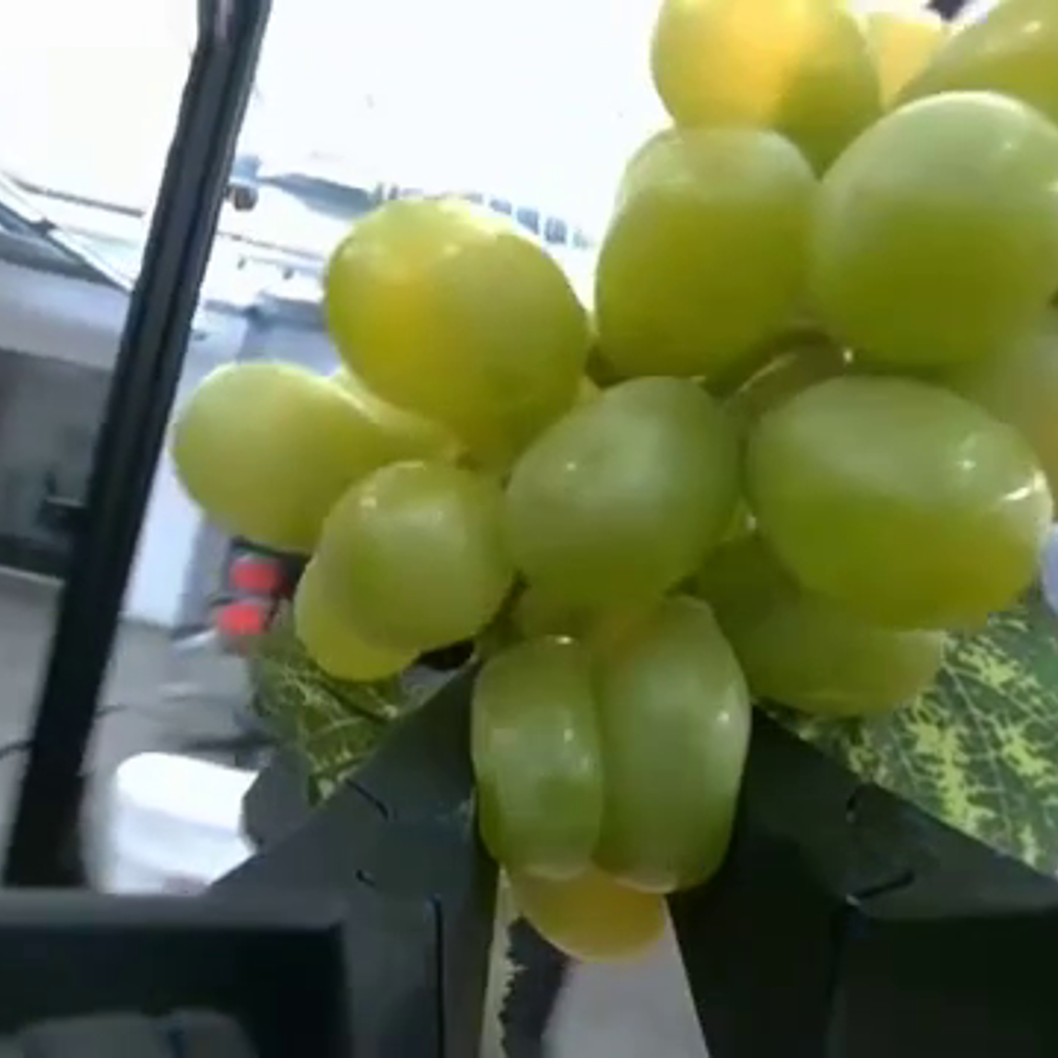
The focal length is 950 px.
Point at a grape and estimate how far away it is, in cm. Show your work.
Pixel: (765, 442)
Opposite edges: (890, 627), (904, 381)
Span in pixels = √((904 - 890)² + (627 - 381)²) = 246 px
Actual span ≈ 2.0 cm
Depth = focal length · actual span / span in pixels = 950 · 2.0 / 246 = 7.7 cm
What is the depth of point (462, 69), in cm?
359.6
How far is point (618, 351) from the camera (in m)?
0.085
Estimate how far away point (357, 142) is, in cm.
397.9
